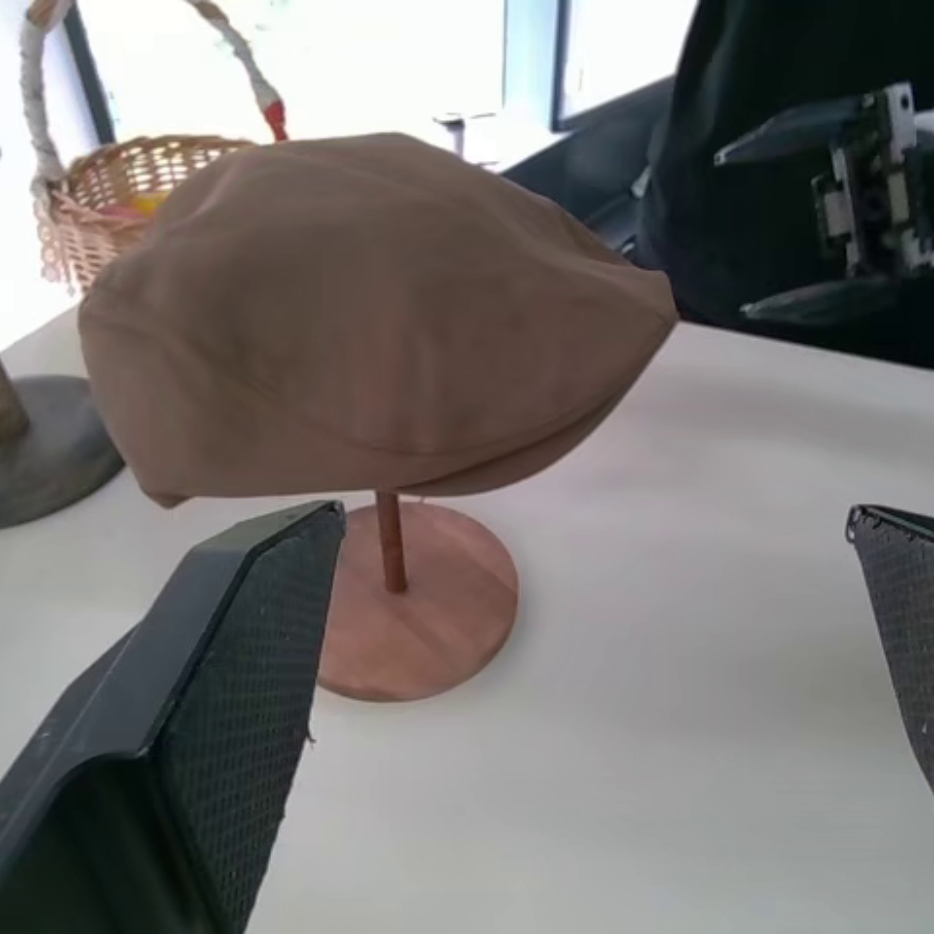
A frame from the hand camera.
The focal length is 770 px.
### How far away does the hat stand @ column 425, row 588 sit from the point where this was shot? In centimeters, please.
43.6 centimeters

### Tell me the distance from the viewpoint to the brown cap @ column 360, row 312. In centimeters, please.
26.6 centimeters

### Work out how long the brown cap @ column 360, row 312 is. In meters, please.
0.219 meters

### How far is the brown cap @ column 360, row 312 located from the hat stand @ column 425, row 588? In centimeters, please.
20.9 centimeters

